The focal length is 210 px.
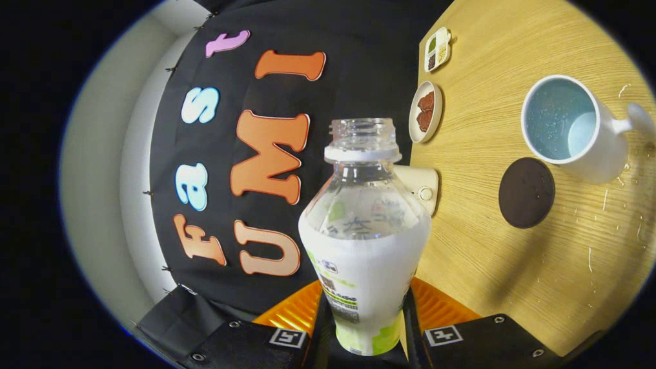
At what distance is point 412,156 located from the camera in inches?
22.69

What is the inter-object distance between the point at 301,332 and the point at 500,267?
0.265 meters

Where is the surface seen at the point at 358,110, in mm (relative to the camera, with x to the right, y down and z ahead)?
(93, -283, 658)

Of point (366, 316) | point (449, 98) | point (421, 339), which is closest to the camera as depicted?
point (421, 339)

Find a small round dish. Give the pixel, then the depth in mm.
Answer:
(426, 112), 488 mm

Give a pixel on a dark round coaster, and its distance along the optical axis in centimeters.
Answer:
(527, 192), 16.8 centimeters

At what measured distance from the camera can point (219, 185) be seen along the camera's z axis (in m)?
0.731

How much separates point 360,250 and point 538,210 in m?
0.229

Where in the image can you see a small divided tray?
(438, 49)

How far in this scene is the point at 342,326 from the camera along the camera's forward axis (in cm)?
11.0

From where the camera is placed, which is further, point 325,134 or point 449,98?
point 325,134

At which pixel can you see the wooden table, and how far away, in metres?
(529,270), 0.135 metres

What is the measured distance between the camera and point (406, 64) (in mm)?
620

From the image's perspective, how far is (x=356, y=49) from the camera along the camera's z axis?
0.634m

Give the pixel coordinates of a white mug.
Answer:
[577, 132]

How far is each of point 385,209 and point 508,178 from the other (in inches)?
9.75

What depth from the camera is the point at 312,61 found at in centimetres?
65.6

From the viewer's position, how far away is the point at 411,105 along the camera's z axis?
2.074 ft

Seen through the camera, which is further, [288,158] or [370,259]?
[288,158]

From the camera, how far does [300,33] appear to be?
2.124ft

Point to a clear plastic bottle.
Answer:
[365,238]

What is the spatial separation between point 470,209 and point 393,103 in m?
0.511

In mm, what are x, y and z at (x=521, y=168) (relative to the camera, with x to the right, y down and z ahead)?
(236, -24, 181)
